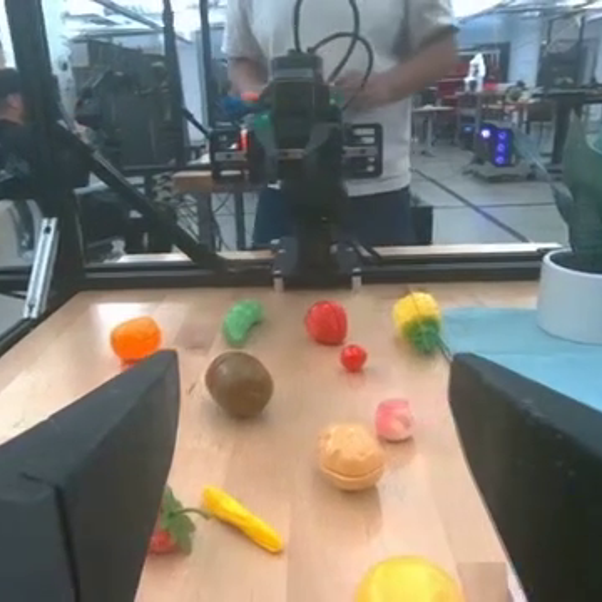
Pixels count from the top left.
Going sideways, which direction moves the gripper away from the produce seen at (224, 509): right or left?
right
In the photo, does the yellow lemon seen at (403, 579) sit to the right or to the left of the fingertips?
right
